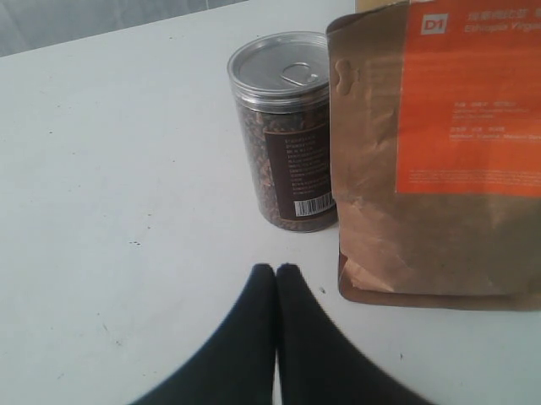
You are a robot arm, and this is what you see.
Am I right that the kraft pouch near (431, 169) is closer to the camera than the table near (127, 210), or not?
yes
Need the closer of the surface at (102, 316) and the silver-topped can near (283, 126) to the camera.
The silver-topped can near (283, 126).
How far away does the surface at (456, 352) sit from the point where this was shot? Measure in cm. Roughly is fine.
Close to 24 cm.
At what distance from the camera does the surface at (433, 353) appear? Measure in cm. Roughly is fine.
The camera is 24 cm from the surface at (433, 353).
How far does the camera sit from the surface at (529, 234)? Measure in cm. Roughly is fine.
The surface at (529, 234) sits about 21 cm away.
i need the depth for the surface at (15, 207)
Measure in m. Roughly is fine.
Approximately 0.38 m.
